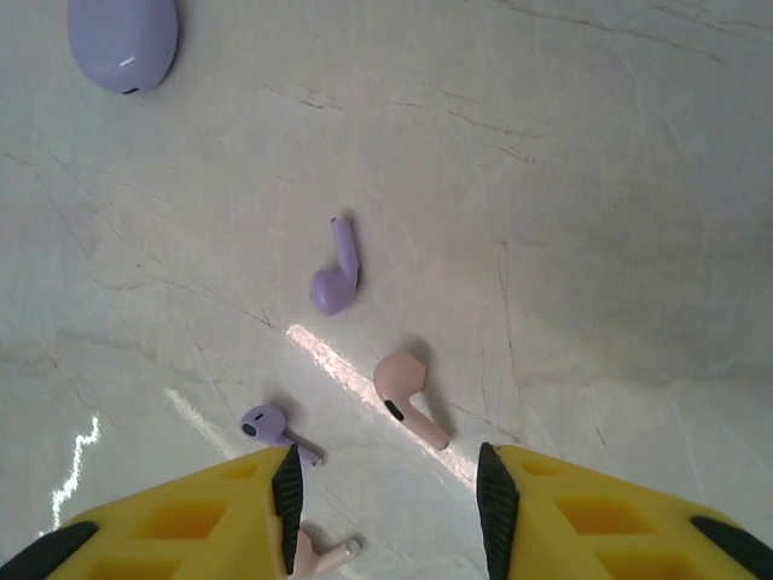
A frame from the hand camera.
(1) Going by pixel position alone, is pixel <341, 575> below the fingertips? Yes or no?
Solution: Yes
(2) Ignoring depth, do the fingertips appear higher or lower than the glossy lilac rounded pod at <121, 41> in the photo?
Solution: Lower
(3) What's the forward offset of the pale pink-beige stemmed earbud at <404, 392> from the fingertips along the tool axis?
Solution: 4.9 centimeters
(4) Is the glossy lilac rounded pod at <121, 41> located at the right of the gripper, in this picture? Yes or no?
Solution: No
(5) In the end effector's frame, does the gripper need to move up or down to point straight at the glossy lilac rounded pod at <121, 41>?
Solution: Up
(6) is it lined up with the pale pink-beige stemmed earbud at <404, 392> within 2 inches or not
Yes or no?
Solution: Yes
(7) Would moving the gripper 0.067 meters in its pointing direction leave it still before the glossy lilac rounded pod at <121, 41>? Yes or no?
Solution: Yes
